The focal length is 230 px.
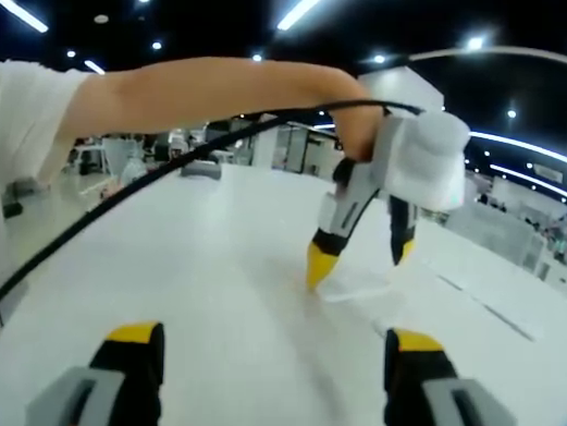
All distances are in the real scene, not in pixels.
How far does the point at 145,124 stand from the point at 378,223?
0.615 meters

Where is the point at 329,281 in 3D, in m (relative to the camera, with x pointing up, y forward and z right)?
(-0.081, 0.260, 0.055)

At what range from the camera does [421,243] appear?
0.511 meters

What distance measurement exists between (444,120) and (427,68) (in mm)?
3589

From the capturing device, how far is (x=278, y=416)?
0.090 m

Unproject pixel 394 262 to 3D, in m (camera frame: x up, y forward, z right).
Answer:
(-0.063, 0.270, 0.146)

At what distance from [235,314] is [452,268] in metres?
0.435

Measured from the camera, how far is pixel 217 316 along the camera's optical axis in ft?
0.550

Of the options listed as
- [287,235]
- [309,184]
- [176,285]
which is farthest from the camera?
[309,184]

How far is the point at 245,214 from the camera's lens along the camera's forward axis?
18.50 inches

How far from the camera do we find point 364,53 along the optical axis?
8.523ft

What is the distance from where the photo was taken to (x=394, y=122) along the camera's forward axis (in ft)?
0.482

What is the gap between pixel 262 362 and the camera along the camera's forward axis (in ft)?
0.430

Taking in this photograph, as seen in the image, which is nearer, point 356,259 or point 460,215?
point 356,259

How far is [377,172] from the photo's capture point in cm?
16.7

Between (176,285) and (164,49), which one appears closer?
(176,285)

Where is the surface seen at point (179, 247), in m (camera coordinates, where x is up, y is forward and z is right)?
(-0.044, 0.268, -0.133)

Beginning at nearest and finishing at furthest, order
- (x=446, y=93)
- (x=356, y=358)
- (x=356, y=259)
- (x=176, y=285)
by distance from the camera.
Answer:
(x=356, y=358) → (x=176, y=285) → (x=356, y=259) → (x=446, y=93)

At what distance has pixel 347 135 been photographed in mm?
184

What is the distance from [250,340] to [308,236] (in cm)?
26.6

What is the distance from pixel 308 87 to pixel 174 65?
0.416ft

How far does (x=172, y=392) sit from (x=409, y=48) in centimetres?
348.2

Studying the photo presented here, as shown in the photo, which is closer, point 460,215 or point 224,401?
point 224,401
